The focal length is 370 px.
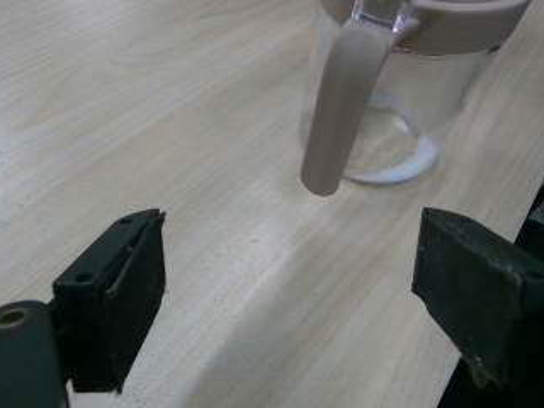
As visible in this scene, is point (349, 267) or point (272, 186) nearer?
point (349, 267)

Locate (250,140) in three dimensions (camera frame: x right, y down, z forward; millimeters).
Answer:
(-12, -36, 210)

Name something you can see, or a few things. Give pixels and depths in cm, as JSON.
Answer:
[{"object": "jar", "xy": [395, 109], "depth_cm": 16.0}]

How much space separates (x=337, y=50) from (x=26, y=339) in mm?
111

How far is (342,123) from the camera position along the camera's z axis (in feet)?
0.431

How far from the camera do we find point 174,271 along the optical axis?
158 millimetres

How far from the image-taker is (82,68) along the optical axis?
9.40 inches

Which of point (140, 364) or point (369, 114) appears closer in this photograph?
point (140, 364)

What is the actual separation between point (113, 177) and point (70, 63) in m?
0.111

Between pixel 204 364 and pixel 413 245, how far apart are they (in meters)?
0.107

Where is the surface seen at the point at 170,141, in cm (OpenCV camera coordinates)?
(-5.7, -3.5, 20.5)

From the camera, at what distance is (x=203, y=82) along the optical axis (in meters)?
0.239

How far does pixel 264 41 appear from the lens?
0.275 meters

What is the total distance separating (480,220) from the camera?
0.188 m

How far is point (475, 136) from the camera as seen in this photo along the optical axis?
0.743 ft

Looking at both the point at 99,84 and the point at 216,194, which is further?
the point at 99,84

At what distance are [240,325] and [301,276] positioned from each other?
0.112 feet

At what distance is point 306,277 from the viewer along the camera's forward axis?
0.161 m
